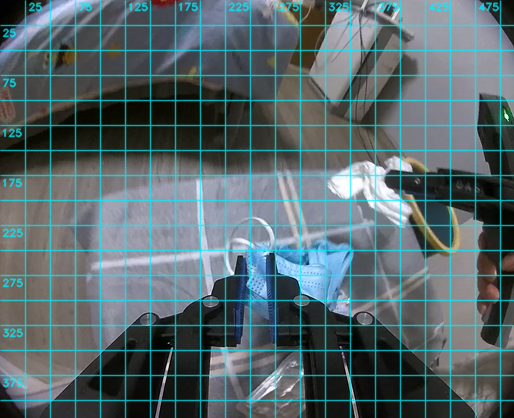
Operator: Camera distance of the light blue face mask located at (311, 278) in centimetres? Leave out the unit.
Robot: 14
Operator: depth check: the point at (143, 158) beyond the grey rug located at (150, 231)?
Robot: Yes.
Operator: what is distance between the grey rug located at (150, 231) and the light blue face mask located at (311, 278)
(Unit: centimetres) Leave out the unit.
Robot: 18
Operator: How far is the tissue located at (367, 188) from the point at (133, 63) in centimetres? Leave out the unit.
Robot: 55
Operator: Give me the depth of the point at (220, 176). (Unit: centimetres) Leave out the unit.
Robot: 57
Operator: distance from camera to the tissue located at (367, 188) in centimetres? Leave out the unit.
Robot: 18
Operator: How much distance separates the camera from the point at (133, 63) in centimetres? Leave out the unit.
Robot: 34
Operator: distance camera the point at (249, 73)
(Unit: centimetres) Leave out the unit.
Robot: 43
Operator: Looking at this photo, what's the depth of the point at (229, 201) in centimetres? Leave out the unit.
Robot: 26
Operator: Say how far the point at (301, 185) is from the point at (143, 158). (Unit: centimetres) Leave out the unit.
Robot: 48
